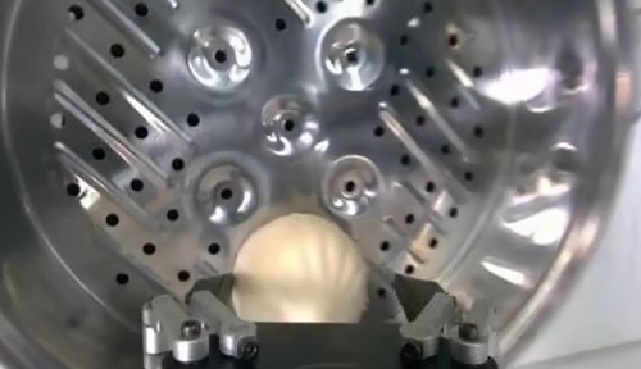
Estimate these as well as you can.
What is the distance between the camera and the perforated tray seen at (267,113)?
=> about 22.2 cm
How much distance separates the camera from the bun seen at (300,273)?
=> about 20.8 cm
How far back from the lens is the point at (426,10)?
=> about 23.8 cm
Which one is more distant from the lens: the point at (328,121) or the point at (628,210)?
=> the point at (628,210)
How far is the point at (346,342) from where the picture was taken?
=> about 15.5 cm
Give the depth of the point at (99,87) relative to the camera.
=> about 19.7 cm
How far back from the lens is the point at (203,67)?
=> about 20.9 cm
